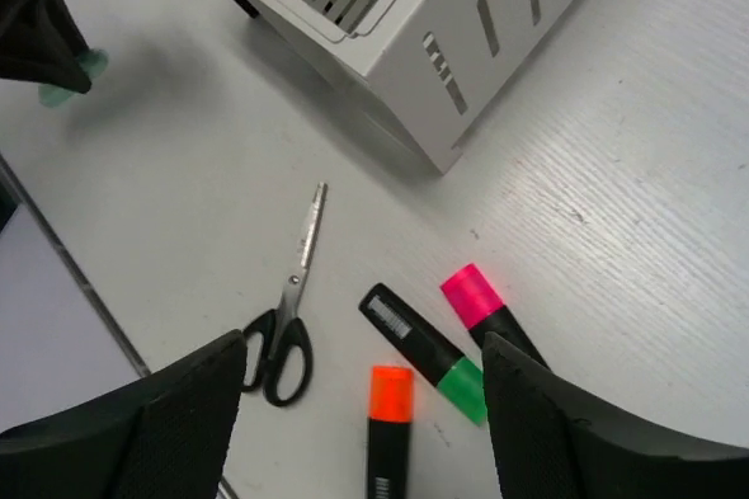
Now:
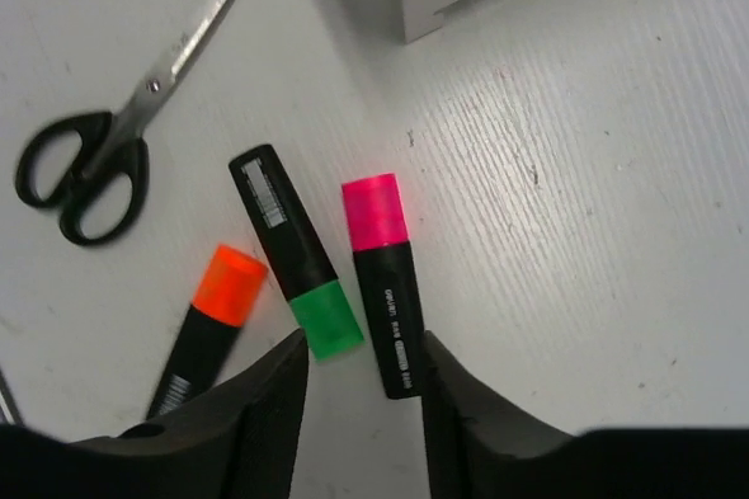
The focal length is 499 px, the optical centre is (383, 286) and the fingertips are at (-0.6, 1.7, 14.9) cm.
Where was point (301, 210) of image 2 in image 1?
[419, 317]
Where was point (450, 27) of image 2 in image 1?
[468, 151]
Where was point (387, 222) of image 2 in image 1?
[483, 298]
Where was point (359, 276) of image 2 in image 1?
[480, 345]
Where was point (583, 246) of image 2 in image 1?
[645, 249]
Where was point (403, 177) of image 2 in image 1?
[480, 262]
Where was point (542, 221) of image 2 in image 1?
[602, 245]
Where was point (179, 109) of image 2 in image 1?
[314, 287]
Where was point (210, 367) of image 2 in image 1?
[399, 460]
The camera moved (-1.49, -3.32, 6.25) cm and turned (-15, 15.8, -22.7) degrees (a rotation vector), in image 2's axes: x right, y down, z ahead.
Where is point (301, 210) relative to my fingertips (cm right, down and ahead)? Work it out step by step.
In image 1: (419, 317)
Lens distortion: small
Without the rotation = (419, 317) rotated by (15, -15.8, 22.7) degrees = (293, 171)
Disparity in y = 171 - 210 = -39 px
Pixels from centre = 171 - 286 = -115 px
Depth = (focal length × move down - pixels from centre × move ahead) / disparity = (499 × (-3.32) - (-115) × 6.25) / (-39) = (-1656.68 - (-718.75)) / (-39) = -937.93 / (-39) = 24.0 cm
Right of the camera = (x - centre x) × depth / focal length = (301 - 383) × 24.0 / 499 = -3.9 cm
Down from the camera = (y - centre y) × depth / focal length = (210 - 286) × 24.0 / 499 = -3.7 cm
Offset = (right, down, depth) - fingertips = (-3.9, -3.7, 24.0) - (-0.6, 1.7, 14.9) = (-3.3, -5.4, 9.1) cm
If I closed now, would that point be between the fingertips? no
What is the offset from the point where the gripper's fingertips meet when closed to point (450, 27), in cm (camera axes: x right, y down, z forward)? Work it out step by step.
In image 1: (468, 151)
Lens distortion: small
Without the rotation = (468, 151) rotated by (15, -15.8, 22.7) degrees = (410, 26)
Disparity in x = 410 - 450 = -40 px
Pixels from centre = 410 - 383 = 27 px
Depth = (focal length × move right - pixels from centre × move ahead) / disparity = (499 × (-1.49) - 27 × 6.25) / (-40) = (-743.51 - 168.75) / (-40) = -912.26 / (-40) = 22.8 cm
Right of the camera ≈ 3.1 cm
Down from the camera ≈ -12.0 cm
Offset = (right, down, depth) - fingertips = (3.1, -12.0, 22.8) - (-0.6, 1.7, 14.9) = (3.7, -13.7, 7.9) cm
If I closed now, would that point be between the fingertips? no
